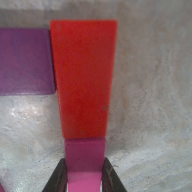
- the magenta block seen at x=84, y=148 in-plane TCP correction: right: 0 cm, then up: 3 cm
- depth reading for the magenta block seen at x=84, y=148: 7 cm
